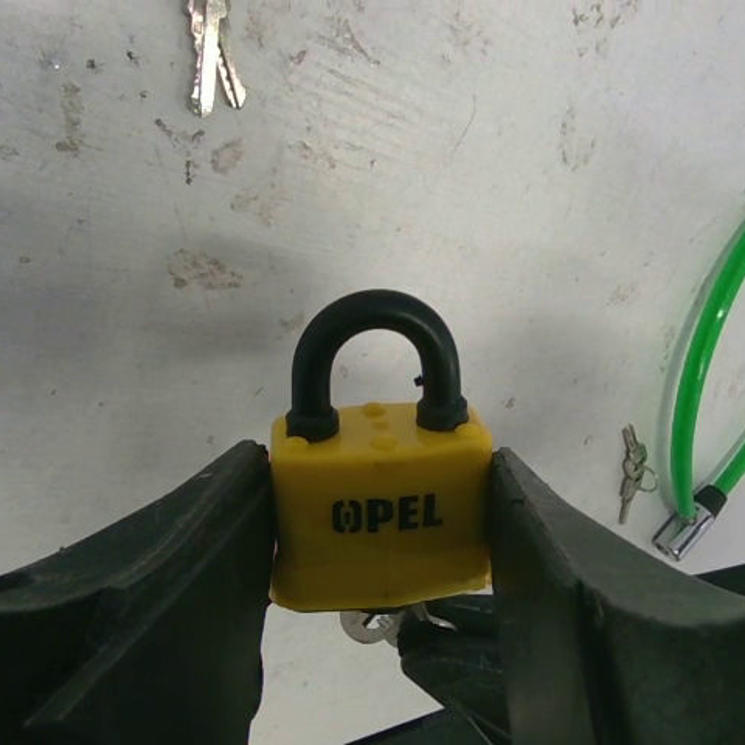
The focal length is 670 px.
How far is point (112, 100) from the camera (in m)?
0.16
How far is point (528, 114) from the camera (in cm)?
23.6
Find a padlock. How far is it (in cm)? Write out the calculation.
Pixel: (379, 464)
Edges: (380, 608), (384, 290)
Apparent span = sqrt((384 - 380)**2 + (608 - 290)**2) = 318 px
Real span ~ 6.4 cm
Depth = focal length * real span / apparent span = 670 * 6.4 / 318 = 13.5 cm
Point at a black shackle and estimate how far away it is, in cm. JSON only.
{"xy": [374, 309], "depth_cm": 12.6}
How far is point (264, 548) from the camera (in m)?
0.13
